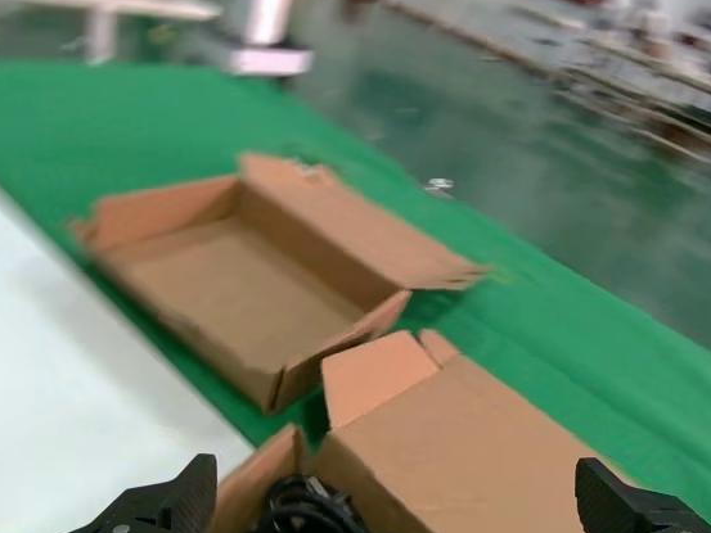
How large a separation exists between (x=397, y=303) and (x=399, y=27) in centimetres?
668.1

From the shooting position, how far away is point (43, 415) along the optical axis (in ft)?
1.098

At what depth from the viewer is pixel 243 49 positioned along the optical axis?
114.86 inches

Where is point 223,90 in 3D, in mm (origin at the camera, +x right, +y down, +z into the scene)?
(-255, -340, 966)

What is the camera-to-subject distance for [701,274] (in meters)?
3.165

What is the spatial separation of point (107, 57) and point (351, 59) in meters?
3.707

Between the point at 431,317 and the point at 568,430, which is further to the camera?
the point at 431,317

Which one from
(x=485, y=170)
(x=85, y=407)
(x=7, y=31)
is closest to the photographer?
(x=85, y=407)

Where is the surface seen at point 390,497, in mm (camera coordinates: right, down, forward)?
(22, 143, 313)

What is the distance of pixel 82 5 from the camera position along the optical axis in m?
1.175

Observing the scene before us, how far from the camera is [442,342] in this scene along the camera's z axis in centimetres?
51.3

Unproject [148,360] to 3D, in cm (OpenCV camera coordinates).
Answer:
(-16.1, 7.3, 39.6)

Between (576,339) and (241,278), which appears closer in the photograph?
(241,278)

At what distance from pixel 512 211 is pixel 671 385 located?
2.585 m

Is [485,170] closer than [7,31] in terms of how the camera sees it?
No

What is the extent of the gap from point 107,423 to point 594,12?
252.96 inches

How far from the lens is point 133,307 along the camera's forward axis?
17.07 inches

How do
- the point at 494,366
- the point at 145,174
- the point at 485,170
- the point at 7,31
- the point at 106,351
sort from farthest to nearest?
the point at 485,170
the point at 7,31
the point at 145,174
the point at 494,366
the point at 106,351

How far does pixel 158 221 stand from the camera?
1.670 feet

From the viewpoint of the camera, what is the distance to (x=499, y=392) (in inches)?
18.92

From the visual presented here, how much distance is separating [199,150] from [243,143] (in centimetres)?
9.0

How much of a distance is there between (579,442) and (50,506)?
0.414 m

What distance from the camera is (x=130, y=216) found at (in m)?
0.477
